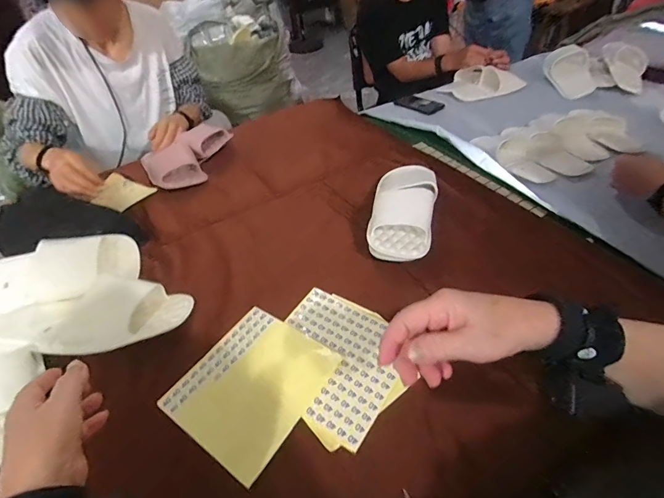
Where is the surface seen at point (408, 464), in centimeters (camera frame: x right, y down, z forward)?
(7.7, 21.7, 37.8)

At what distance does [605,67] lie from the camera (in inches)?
50.64

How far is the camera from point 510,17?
2117 mm

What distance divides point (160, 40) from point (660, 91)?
1436mm

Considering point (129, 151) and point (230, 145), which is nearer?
point (230, 145)

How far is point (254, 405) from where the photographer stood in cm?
42.8

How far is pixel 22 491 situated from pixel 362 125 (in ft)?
2.745

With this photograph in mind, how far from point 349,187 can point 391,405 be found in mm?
509

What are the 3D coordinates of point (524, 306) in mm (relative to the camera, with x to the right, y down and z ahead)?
(160, 48, 311)

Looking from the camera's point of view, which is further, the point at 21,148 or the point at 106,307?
the point at 21,148

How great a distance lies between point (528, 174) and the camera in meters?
0.870

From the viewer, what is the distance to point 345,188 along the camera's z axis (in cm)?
82.5

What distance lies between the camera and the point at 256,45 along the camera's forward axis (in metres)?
2.529

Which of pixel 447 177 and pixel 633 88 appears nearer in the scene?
pixel 447 177

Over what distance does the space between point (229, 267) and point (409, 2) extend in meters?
1.749

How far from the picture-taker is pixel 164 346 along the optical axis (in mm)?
509

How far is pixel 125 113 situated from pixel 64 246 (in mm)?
590

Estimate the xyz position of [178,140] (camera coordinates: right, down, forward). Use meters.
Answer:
(-0.357, -0.253, 0.874)

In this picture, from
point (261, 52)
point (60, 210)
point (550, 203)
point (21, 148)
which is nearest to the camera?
point (60, 210)

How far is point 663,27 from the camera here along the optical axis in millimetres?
1531

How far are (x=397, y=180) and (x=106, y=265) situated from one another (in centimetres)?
51.4

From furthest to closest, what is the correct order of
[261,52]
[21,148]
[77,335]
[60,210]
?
[261,52], [21,148], [60,210], [77,335]

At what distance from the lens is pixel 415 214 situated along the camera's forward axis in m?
0.565
